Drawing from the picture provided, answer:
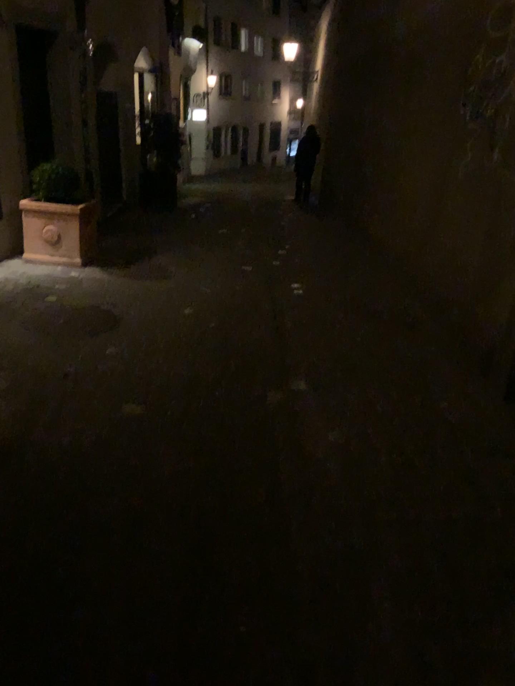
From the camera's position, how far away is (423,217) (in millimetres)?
4570

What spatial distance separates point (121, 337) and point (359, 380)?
1.56 m

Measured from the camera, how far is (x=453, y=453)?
8.34 feet

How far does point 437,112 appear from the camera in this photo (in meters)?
4.35

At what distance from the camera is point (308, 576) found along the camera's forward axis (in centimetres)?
184

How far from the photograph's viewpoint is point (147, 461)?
7.84 feet

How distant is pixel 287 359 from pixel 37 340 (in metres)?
1.58

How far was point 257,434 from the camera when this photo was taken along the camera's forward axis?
2.67m

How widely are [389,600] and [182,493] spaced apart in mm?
846

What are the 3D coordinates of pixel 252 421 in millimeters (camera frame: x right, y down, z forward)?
(-21, 417, 2787)

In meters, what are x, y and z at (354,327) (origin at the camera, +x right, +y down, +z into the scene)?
(0.70, -0.06, 4.07)

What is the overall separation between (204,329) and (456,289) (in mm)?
1683

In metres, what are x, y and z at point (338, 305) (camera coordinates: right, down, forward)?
(0.65, -0.24, 4.54)

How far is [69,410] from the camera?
2762 millimetres

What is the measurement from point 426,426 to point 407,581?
105 cm

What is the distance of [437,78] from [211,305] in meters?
2.45

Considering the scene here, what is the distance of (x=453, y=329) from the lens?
365cm

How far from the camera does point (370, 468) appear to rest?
242 cm
